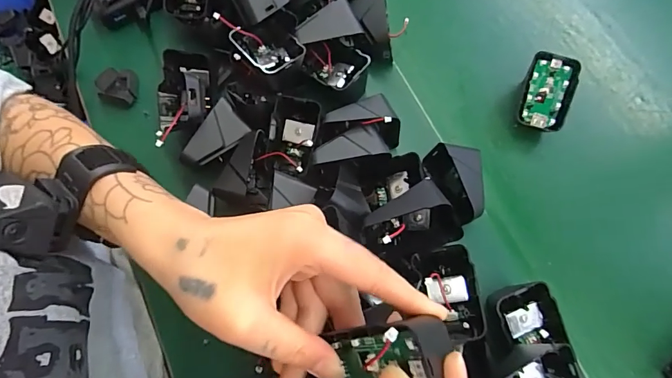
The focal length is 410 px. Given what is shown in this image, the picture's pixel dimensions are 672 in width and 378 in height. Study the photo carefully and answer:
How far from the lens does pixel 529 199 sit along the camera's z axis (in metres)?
0.39

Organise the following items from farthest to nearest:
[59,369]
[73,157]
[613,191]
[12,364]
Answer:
[613,191]
[73,157]
[59,369]
[12,364]

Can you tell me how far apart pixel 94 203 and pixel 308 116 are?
0.18m

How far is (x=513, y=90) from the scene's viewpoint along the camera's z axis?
0.41m

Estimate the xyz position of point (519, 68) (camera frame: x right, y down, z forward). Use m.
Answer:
(0.184, -0.121, 0.414)

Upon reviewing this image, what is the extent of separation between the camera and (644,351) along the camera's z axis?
34.4cm

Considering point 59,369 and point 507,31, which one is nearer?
point 59,369

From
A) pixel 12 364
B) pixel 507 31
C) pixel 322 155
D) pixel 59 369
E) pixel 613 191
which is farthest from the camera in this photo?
pixel 507 31

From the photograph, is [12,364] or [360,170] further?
[360,170]

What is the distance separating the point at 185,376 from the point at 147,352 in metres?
0.05

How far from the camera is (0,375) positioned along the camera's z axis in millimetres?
191

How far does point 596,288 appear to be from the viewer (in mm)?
363

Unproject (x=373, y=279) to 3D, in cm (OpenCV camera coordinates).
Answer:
(1.8, 4.4, 20.0)

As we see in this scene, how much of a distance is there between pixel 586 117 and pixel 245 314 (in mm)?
371

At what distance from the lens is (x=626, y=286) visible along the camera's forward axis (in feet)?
1.19

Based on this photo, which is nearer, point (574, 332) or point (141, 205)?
point (141, 205)

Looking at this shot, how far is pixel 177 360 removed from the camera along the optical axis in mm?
387

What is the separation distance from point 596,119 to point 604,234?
0.364 ft

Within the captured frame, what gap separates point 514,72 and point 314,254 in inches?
12.76

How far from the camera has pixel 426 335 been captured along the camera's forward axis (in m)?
0.20

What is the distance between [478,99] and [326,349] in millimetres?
301

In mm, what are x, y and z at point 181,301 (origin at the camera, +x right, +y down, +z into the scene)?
(-76, 55, 204)

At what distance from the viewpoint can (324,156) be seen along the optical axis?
0.34m
